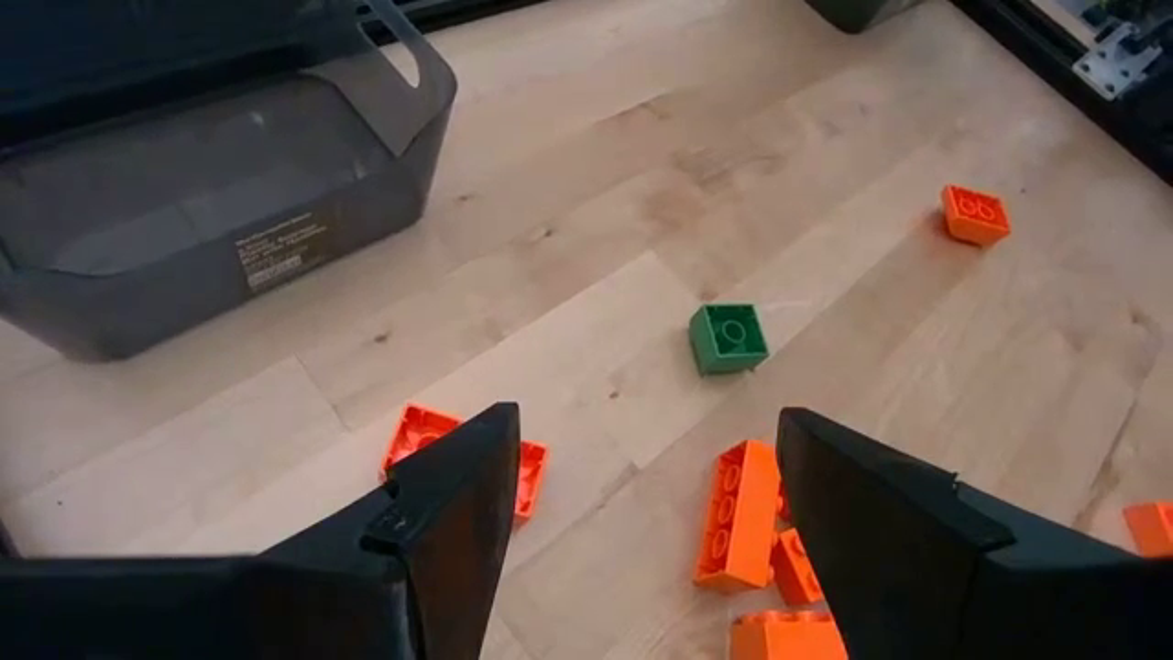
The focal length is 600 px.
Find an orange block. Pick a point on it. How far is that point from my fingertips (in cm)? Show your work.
Where the fingertips would meet: pixel (646, 440), depth ≈ 11.0 cm
Orange block: pixel (975, 211), depth ≈ 42.9 cm
Ahead = object depth - fingertip depth = 42.9 - 11.0 = 31.9 cm
Right of the fingertips ≈ 27.0 cm
Down from the fingertips ≈ -11.0 cm
Distance = sqrt(ahead^2 + right^2 + down^2) = sqrt(31.9^2 + 27.0^2 + (-11.0)^2) = 43.2 cm
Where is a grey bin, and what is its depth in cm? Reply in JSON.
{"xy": [189, 200], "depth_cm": 29.5}
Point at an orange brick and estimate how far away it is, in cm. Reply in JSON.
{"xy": [776, 631], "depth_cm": 24.6}
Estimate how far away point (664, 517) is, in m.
0.286
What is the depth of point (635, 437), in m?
0.301
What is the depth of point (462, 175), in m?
0.346
